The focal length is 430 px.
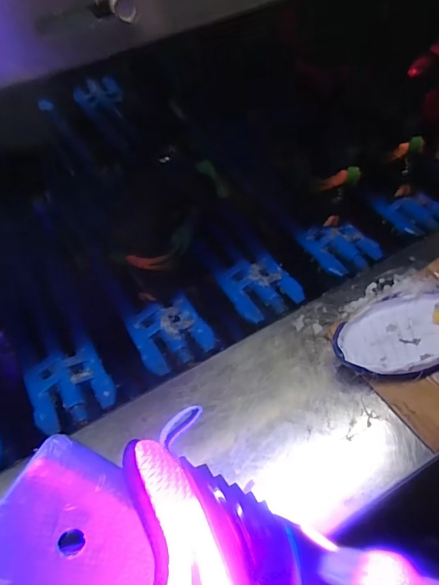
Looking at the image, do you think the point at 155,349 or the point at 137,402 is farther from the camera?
the point at 155,349

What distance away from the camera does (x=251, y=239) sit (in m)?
0.692

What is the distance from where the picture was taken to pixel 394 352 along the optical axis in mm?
452

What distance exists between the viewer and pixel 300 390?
0.461 metres

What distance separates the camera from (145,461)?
139 millimetres

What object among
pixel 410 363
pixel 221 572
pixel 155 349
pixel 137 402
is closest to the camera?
pixel 221 572

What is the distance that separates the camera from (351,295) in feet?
1.772

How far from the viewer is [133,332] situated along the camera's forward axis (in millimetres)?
604

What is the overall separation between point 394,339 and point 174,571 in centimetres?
40.4

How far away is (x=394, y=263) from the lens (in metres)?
0.563

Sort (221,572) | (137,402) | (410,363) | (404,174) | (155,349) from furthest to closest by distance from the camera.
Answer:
(404,174) → (155,349) → (137,402) → (410,363) → (221,572)

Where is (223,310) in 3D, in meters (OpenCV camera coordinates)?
(0.013, 0.035, 0.624)

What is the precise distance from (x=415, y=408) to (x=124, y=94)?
88.1 cm

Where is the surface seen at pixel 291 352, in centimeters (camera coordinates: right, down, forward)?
(8.9, 7.6, 49.5)

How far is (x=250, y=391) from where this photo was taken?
47.6 centimetres

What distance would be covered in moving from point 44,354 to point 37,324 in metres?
0.062

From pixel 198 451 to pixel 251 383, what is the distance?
0.312 feet

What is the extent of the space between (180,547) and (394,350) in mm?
389

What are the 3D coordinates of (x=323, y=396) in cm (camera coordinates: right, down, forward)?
(11.8, 11.9, 45.4)

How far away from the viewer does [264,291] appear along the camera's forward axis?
598mm

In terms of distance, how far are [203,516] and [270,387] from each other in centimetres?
34.9

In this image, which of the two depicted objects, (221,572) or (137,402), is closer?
(221,572)
